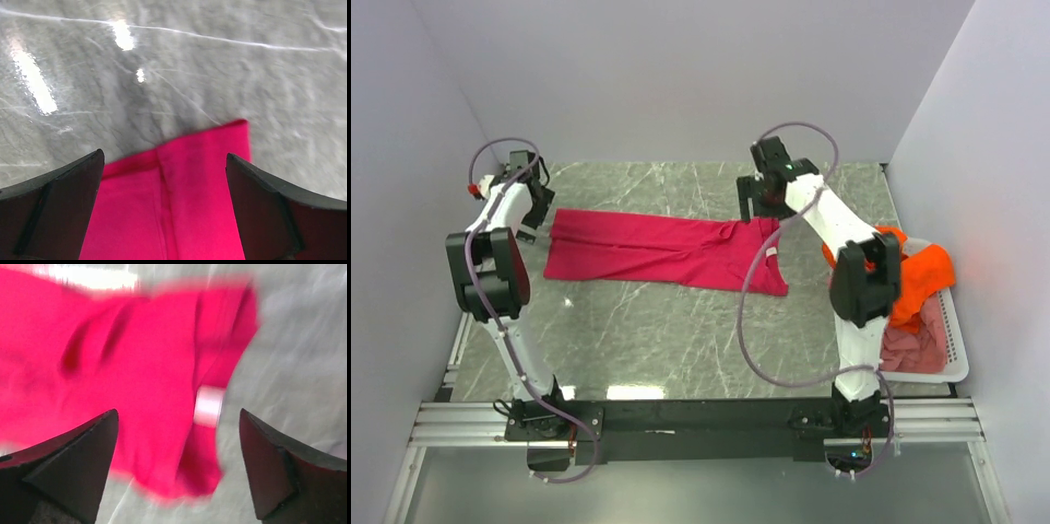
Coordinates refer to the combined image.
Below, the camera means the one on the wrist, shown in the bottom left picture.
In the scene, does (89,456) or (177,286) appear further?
(177,286)

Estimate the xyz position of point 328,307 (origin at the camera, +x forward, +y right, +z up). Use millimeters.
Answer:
(225, 151, 85)

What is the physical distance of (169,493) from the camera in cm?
31.9

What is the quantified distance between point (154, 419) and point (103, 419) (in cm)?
15.3

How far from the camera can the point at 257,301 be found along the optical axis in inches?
8.90

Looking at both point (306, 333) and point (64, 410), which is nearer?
point (306, 333)

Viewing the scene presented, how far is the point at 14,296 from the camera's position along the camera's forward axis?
227 millimetres

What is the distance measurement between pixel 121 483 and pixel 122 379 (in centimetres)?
14.2

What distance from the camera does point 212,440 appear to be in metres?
0.286

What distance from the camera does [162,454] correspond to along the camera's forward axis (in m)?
0.297

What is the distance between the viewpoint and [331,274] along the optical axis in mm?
214

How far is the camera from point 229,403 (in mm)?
268

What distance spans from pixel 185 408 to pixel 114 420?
0.441 ft

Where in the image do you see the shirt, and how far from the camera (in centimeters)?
[107, 368], 25.6 centimeters

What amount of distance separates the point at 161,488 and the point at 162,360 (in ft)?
0.558

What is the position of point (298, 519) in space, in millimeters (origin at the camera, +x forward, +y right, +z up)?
(70, 37, -37)

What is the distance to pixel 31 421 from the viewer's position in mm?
273

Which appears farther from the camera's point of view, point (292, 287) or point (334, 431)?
point (334, 431)
